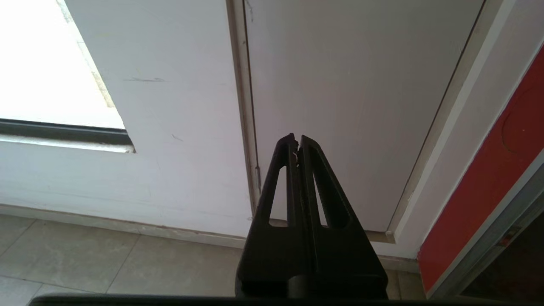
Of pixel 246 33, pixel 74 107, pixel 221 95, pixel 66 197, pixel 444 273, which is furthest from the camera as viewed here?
pixel 66 197

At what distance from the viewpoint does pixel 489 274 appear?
0.794 metres

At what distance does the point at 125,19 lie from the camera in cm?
66.9

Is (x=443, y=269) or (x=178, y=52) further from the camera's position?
(x=443, y=269)

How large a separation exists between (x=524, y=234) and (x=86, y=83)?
132.4cm

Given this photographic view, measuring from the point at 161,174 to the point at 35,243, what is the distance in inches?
34.90

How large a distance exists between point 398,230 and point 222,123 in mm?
759

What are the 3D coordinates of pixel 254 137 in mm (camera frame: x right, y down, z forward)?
(-61, -62, 887)

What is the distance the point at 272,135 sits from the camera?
86.6cm

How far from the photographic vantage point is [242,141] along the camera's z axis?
869mm

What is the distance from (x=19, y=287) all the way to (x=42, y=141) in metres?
0.675

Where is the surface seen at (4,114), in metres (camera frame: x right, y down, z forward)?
(-1.066, -0.165, 1.087)

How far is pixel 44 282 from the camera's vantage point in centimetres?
119.9

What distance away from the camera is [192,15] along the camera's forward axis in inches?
25.18

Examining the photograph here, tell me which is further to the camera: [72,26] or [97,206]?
[97,206]

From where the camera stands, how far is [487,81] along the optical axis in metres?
0.622

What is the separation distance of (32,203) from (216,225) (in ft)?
3.214

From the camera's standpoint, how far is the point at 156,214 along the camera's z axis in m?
1.236

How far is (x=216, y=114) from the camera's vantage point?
815mm

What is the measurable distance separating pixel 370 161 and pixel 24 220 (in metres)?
1.756

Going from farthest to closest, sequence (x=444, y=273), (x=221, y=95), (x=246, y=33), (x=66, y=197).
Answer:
(x=66, y=197) → (x=444, y=273) → (x=221, y=95) → (x=246, y=33)

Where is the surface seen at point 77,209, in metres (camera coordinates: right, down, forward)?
(-0.953, 0.259, 1.335)

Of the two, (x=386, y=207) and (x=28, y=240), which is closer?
(x=386, y=207)
